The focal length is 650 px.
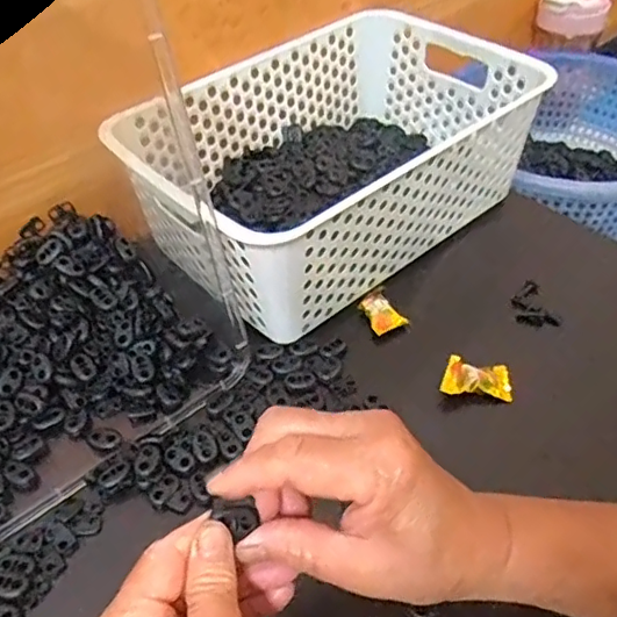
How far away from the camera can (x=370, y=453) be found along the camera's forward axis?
24.5 cm

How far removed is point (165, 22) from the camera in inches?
18.58

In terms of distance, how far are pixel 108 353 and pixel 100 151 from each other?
0.150m

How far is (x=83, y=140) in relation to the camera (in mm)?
464

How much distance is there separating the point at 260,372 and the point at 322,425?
0.182 metres

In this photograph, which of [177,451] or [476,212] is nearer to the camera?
[177,451]

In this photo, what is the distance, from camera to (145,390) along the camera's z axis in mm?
423

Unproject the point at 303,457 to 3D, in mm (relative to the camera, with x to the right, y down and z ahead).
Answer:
(-2, 58, 250)

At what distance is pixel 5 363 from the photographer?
0.425m

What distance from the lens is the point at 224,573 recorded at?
0.257 meters

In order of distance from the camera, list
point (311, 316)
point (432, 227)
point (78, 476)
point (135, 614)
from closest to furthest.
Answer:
point (135, 614) → point (78, 476) → point (311, 316) → point (432, 227)

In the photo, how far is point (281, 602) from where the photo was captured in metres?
0.285

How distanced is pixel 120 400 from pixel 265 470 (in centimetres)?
20.0

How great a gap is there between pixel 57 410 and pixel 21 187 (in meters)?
0.158

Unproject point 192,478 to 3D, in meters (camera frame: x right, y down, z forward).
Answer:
(-0.070, 0.103, 0.389)

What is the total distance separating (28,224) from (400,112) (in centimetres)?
37.0

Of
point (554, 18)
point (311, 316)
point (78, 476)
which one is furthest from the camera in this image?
point (554, 18)

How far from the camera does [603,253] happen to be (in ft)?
1.782

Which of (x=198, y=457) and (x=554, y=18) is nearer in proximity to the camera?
(x=198, y=457)

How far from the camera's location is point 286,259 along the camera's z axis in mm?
398

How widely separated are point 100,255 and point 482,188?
30.3 cm

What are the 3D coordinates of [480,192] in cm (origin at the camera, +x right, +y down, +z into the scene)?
(14.0, -9.4, 53.0)
